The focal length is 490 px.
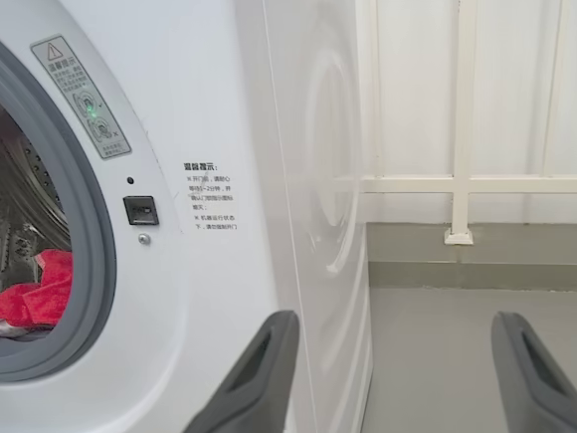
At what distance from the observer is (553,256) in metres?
1.004

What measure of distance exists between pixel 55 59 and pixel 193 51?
102 millimetres

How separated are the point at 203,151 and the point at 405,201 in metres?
0.940

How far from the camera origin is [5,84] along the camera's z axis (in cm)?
35.5

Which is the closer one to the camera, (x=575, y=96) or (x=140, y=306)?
(x=140, y=306)

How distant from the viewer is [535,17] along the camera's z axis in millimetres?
982

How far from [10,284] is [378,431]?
1.677ft

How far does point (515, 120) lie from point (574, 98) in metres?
0.135

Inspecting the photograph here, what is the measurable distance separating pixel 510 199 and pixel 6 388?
1.067 metres

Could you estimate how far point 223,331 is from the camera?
0.364 m

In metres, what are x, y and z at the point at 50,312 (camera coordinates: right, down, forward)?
(-0.222, 0.091, 0.500)

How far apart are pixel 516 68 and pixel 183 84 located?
94.6 cm

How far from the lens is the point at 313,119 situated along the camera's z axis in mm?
433

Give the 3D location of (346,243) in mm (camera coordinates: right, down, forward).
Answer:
(68, 32, 576)

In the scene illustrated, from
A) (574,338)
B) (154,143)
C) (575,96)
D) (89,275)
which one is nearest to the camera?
(154,143)

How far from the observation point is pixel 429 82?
1056 millimetres

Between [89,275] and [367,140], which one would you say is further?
[367,140]

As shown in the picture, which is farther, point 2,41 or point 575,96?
point 575,96

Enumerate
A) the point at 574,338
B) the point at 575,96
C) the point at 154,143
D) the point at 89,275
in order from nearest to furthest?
1. the point at 154,143
2. the point at 89,275
3. the point at 574,338
4. the point at 575,96

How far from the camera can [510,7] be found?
98.8 cm

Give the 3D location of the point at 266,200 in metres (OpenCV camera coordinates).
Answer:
(-0.014, -0.010, 0.326)

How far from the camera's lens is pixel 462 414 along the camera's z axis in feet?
2.294

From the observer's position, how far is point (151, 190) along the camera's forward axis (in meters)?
0.357
